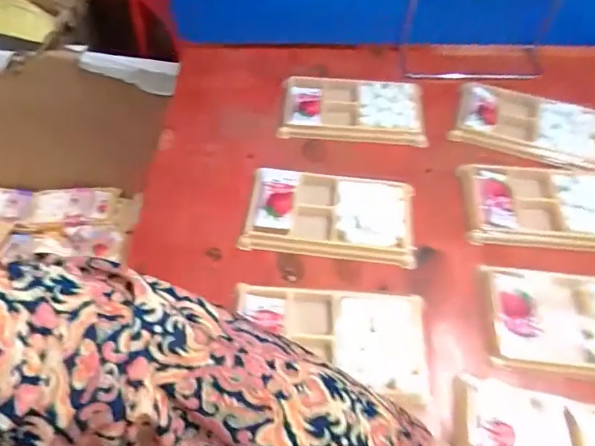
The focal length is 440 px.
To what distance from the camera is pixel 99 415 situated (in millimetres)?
143

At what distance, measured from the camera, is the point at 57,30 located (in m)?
1.234

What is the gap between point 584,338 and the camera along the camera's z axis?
302 mm

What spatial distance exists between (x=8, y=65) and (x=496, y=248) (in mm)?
663

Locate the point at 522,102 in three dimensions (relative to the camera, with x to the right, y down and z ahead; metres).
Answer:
(0.225, -0.120, 0.436)

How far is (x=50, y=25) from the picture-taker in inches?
51.68

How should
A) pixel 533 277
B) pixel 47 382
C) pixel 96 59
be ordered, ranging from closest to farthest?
pixel 47 382, pixel 533 277, pixel 96 59

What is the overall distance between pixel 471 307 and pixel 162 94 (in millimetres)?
469

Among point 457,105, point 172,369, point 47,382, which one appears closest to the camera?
point 47,382

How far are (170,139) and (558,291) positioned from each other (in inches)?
13.84

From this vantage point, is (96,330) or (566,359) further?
(566,359)

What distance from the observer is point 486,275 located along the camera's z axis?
1.087ft

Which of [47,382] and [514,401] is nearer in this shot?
[47,382]

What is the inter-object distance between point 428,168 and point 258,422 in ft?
0.993

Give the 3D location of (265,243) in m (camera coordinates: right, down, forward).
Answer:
(-0.025, 0.016, 0.346)

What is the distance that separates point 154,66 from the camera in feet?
1.868

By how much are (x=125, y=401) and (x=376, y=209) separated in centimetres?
25.2

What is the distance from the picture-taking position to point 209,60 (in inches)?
18.84

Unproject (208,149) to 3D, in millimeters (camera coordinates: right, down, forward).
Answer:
(-83, -68, 407)

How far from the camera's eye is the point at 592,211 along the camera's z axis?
365 mm

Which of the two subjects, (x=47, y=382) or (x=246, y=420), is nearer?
(x=47, y=382)

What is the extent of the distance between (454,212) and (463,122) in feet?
0.348

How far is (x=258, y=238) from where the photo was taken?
34.6 centimetres
